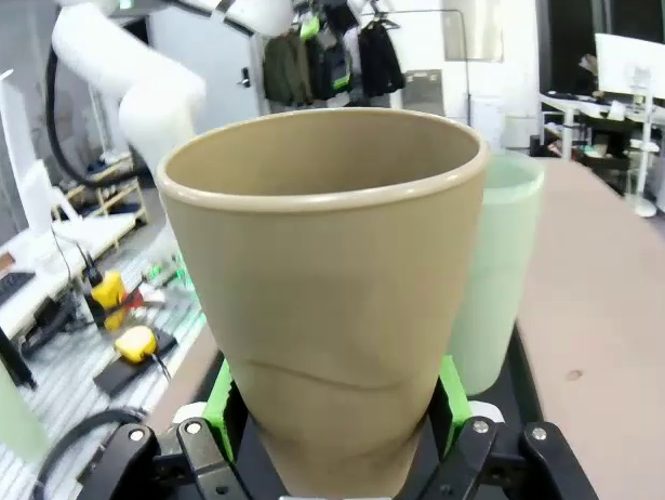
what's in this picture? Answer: a gripper holds a tan cup in front of a pale green one, with a white robot arm, desks and hanging jackets in the room behind.
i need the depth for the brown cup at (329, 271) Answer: Around 6.8 centimeters
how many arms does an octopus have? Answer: eight
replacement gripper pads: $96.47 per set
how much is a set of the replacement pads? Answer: $96.47
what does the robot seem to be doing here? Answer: gripping a tan cup
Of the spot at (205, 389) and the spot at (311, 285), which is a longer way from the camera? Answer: The spot at (205, 389)
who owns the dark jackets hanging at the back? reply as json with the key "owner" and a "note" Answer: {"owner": null, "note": "can't tell who owns them from a photo"}
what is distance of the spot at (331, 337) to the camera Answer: Around 7.8 centimeters
